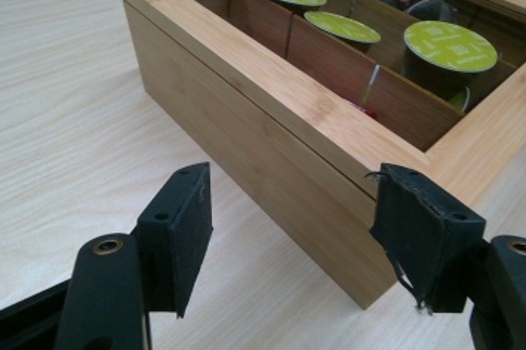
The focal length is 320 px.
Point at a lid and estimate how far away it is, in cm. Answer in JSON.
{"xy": [445, 43], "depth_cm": 18.7}
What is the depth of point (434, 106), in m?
0.167
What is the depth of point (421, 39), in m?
0.190
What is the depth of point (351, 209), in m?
0.135
